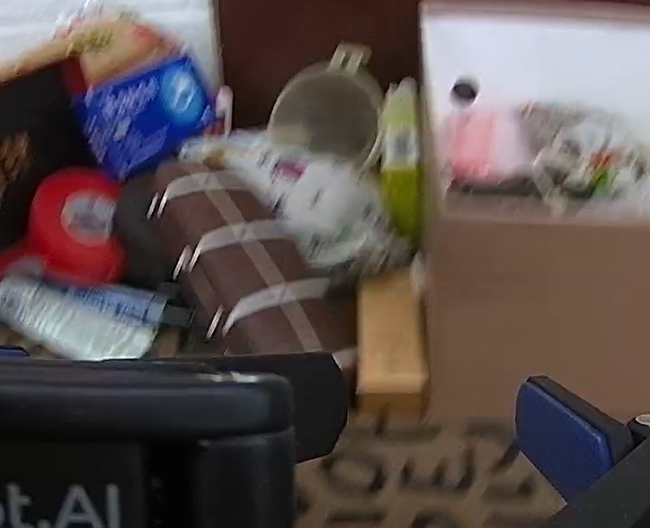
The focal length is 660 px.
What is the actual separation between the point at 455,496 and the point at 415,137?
217mm

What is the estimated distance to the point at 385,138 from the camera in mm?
402

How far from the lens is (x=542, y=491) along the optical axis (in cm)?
26.8

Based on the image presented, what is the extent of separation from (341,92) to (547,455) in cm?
38.0

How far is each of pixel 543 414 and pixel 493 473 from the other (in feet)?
0.563

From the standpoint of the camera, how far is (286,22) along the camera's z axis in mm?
492

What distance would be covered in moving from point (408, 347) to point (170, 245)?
0.428ft

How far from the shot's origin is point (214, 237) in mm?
326

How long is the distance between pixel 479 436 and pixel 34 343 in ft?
0.805

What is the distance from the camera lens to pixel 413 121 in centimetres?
41.9

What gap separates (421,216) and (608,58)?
23.0 centimetres

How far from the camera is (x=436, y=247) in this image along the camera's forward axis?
248 mm

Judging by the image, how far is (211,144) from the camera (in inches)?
17.93

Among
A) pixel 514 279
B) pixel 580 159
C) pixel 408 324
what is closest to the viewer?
pixel 514 279

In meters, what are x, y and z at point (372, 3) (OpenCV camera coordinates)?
(0.036, -0.195, 0.478)

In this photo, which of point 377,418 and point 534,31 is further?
point 534,31

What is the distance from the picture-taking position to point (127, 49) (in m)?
0.443

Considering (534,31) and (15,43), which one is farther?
(15,43)

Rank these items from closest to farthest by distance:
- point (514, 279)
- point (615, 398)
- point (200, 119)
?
point (514, 279)
point (615, 398)
point (200, 119)

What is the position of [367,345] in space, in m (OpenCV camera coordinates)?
(0.020, 0.039, 0.320)

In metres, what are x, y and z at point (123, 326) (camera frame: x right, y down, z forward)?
(-0.111, 0.035, 0.361)

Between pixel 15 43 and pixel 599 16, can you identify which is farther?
pixel 15 43

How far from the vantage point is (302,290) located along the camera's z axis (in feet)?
1.067
